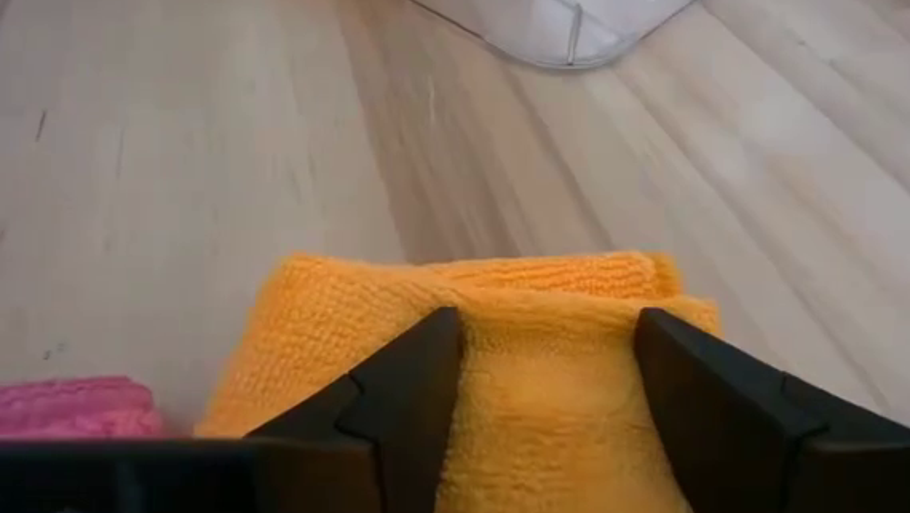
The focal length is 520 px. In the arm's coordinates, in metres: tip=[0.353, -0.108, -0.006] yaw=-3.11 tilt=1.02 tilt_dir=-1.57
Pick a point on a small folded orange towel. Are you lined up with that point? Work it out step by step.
Small folded orange towel: pixel (543, 427)
Where the gripper would land if it went straight down: (557, 328)
Offset right in the image: about -0.004 m
Offset up in the image: about -0.021 m
Image right, in the arm's axes = (cos(yaw), sin(yaw)) = (cos(-3.11), sin(-3.11)) = (-1.000, -0.032)
Image up, in the arm's axes = (-sin(yaw), cos(yaw)) = (0.032, -1.000)
Move = offset right * image right + offset up * image up = -0.004 * (-1.000, -0.032) + (-0.021) * (0.032, -1.000) = (0.003, 0.021) m
Target = tip + move = (0.353, -0.108) + (0.003, 0.021) = (0.356, -0.087) m
Distance to move = sqrt(0.003^2 + 0.021^2) = 0.021 m
Lined up (within 0.02 m)? 0.021 >= 0.02, so no
